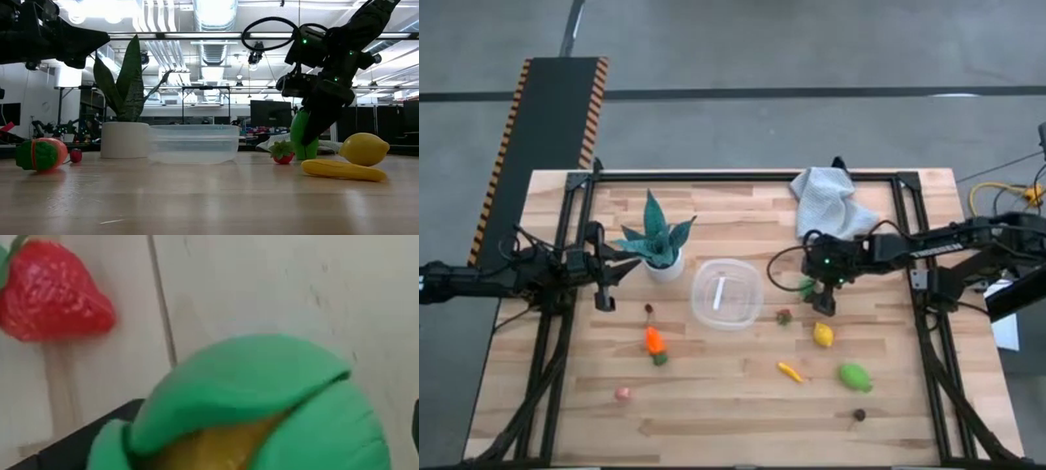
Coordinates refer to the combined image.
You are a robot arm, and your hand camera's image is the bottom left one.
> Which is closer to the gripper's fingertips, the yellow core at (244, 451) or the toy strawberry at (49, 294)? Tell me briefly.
It would be the yellow core.
